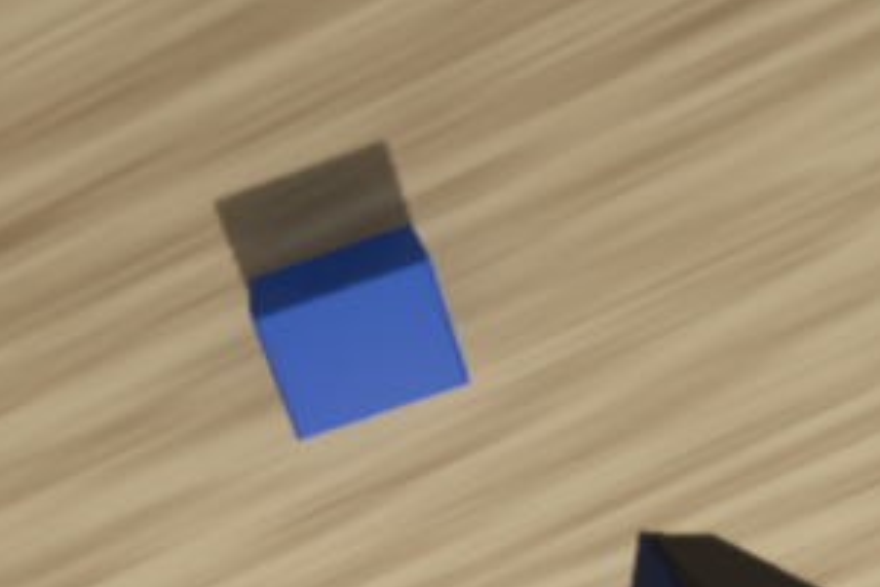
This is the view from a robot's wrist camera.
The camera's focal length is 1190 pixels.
Prompt: Say whether the arm needs to shift left or right to align with the block near (355, 331).
Response: right

Prompt: What's the sideways correction so the jaws line up with the surface at (758, 547), in cm? Digits only. Use signs: + is right.
Response: +11.2

Prompt: How far should you strafe to line up with the surface at (141, 138), in cm? Digits only. Positive means right.
Response: -2.5

